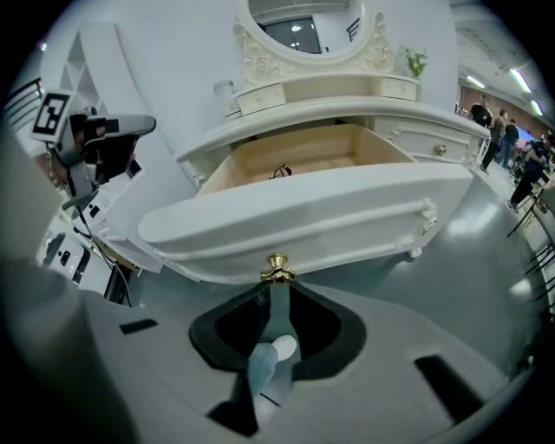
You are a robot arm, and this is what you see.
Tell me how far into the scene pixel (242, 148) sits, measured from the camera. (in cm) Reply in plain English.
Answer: It's 30.7 cm away.
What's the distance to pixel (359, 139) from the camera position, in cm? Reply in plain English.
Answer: Around 24.6 cm.
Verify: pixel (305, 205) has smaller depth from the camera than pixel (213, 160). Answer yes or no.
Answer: yes
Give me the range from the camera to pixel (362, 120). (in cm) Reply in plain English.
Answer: Pixel (362, 120) sits about 23.1 cm away.
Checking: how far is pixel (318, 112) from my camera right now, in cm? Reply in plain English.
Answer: I'd say 19.6 cm.
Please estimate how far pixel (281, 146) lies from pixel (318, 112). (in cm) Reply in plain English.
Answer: Just about 12.6 cm.
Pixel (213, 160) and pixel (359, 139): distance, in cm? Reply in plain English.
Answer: ~36.5 cm
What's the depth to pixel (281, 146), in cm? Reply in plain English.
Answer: It's about 30.1 cm away.
